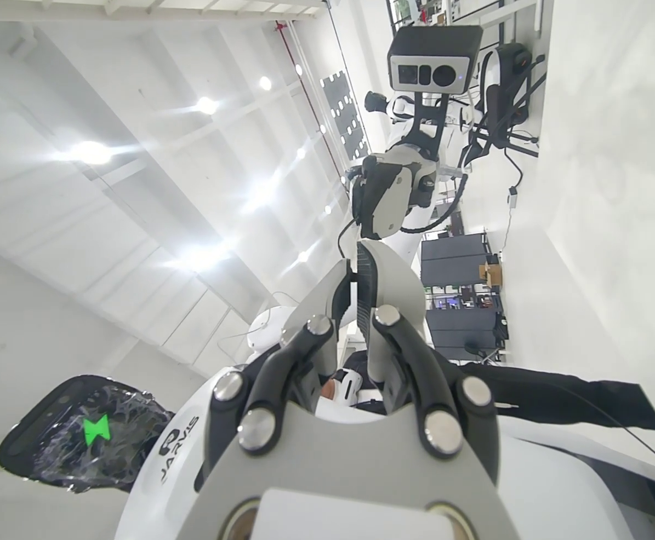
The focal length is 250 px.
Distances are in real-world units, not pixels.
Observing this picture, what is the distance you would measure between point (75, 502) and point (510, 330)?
18.350ft

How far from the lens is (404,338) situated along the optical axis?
7.7 cm

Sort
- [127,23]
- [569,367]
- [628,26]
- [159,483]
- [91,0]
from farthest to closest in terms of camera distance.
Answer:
[127,23]
[91,0]
[569,367]
[159,483]
[628,26]

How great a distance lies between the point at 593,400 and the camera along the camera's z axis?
70.2 centimetres

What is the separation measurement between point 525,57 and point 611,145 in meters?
2.482

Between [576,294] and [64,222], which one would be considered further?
[64,222]

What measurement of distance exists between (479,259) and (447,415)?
445.5 centimetres

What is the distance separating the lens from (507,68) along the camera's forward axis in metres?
1.710

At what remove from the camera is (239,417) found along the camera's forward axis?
0.069 meters

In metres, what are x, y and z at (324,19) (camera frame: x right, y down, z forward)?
(-0.052, -5.314, 4.898)

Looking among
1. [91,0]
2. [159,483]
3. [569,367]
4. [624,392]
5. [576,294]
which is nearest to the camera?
[159,483]

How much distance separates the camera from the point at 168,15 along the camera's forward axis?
357.5 cm

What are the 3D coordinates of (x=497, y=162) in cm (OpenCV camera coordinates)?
(227.6, -143.4, 294.4)

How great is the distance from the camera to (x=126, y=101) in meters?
3.327

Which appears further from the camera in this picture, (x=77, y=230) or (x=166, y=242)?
(x=166, y=242)

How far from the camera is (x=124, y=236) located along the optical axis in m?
3.548

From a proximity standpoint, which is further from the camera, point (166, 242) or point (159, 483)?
point (166, 242)

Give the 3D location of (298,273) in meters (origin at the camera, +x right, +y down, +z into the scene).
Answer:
(-0.607, 0.040, 5.707)

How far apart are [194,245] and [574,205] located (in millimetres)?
4634

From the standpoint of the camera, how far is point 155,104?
3572 millimetres

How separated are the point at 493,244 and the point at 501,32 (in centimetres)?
278.3

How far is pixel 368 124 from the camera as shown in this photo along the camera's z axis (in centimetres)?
571.4

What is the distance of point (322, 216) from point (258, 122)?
7.939 feet
